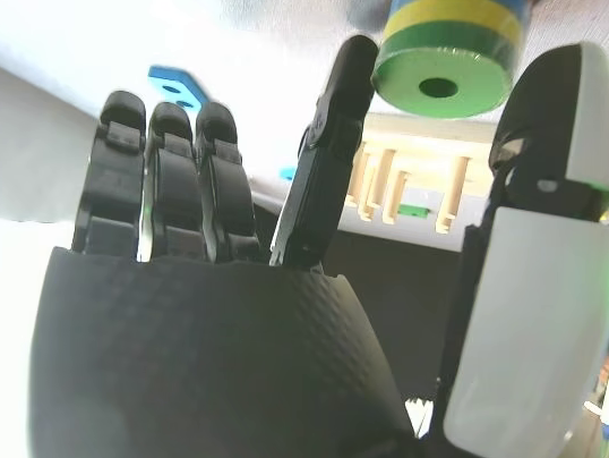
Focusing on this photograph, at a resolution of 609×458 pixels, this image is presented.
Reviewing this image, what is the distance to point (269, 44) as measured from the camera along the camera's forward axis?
6.74 inches

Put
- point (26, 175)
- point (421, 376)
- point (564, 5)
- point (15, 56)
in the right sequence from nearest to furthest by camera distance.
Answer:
1. point (564, 5)
2. point (15, 56)
3. point (26, 175)
4. point (421, 376)

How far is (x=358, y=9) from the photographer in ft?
0.449

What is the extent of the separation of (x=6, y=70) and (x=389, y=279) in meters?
0.696

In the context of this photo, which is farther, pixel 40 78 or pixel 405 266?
pixel 405 266

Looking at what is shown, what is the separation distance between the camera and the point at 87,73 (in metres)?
0.249

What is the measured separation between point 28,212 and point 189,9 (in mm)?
299

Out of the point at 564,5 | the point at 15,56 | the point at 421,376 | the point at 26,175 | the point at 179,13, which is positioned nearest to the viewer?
the point at 564,5

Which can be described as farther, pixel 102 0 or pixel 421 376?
pixel 421 376

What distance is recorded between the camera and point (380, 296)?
31.51 inches

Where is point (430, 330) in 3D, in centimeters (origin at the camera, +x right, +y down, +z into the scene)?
(26.2, 21.0, 76.9)

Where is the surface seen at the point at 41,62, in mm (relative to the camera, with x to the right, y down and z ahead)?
(-172, -109, 248)

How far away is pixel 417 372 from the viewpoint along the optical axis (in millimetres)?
756

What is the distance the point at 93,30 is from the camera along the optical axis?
191 millimetres

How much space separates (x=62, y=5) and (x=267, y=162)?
224 millimetres

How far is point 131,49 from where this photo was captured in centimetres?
20.3

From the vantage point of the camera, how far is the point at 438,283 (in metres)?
0.782

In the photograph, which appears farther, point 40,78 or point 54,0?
point 40,78

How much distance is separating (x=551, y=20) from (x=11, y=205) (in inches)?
15.95

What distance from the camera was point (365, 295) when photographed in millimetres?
807

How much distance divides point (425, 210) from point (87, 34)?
1.168ft

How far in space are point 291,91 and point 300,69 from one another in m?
0.025

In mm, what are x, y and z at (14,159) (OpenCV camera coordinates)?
(-252, -61, 325)
